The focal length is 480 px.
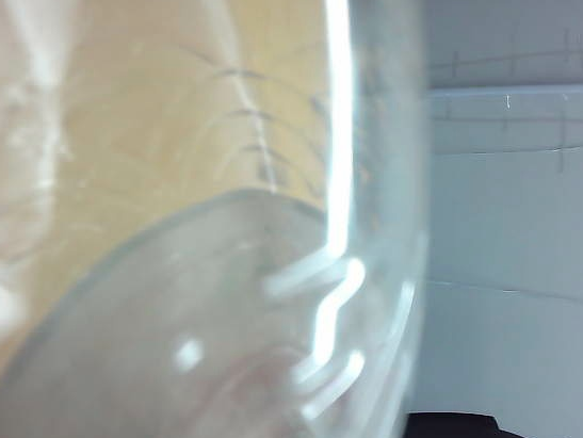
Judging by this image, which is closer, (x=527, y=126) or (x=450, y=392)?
(x=527, y=126)

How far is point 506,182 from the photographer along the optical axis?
4.900ft

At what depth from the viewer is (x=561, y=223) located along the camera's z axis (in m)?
1.45

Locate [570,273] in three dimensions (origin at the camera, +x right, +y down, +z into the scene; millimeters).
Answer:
(830, 162, 1452)

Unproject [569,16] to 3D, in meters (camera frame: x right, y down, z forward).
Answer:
(0.782, -0.569, 1.383)

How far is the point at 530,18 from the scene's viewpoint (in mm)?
1423

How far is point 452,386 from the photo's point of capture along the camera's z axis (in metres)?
1.61

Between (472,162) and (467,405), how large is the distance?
79.5 cm

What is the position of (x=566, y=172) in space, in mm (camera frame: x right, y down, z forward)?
(802, -136, 1431)

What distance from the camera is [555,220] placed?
1453 mm

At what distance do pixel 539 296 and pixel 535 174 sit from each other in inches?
14.70

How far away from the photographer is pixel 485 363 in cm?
156.7

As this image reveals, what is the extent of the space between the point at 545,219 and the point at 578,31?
53.5 cm

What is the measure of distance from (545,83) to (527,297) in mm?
640

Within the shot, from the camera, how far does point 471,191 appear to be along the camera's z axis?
5.028 ft

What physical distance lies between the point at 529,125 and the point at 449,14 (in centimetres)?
41.5

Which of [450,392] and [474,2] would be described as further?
[450,392]

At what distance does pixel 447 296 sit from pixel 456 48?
781 millimetres

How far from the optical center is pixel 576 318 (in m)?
1.46

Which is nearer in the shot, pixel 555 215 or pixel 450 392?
pixel 555 215

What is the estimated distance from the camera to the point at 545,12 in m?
1.41
